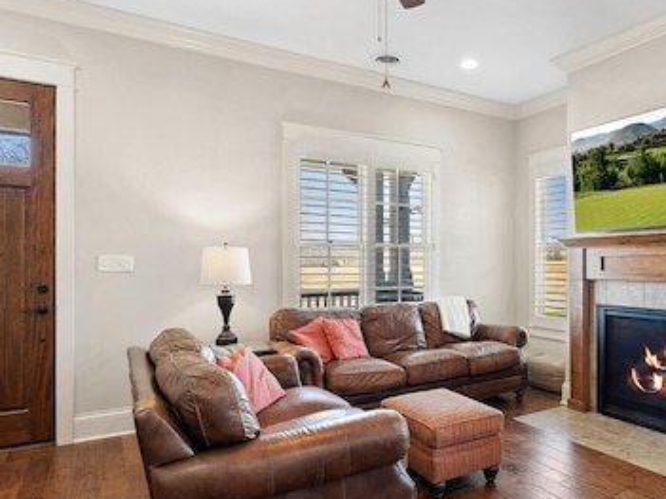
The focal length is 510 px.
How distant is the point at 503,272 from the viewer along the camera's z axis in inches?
219

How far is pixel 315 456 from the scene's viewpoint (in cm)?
186

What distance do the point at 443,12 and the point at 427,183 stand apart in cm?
189

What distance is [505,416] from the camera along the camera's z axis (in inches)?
156

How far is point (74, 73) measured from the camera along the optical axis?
4.05 meters

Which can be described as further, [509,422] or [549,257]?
[549,257]

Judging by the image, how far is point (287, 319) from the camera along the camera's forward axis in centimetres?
424

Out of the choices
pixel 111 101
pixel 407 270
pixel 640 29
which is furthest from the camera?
pixel 407 270

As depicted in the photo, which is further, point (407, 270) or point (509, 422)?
point (407, 270)

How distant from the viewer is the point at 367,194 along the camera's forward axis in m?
4.89

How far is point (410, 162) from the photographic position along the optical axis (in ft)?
16.7

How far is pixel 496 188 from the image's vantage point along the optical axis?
554cm

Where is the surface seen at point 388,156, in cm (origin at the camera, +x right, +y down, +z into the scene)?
(57, -88, 497)

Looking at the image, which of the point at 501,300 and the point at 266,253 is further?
the point at 501,300

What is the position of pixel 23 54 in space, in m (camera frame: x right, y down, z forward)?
(-1.95, -1.27, 3.95)

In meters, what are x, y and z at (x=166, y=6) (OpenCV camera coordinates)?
(-1.09, -1.66, 3.96)

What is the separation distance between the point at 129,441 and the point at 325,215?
2.27 meters

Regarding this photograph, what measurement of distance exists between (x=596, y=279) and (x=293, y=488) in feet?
10.2

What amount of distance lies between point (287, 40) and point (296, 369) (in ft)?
8.49

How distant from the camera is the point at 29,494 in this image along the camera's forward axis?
314cm

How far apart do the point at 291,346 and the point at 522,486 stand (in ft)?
6.25

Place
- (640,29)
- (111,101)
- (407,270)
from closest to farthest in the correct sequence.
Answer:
(640,29) → (111,101) → (407,270)

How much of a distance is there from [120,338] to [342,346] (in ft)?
5.19
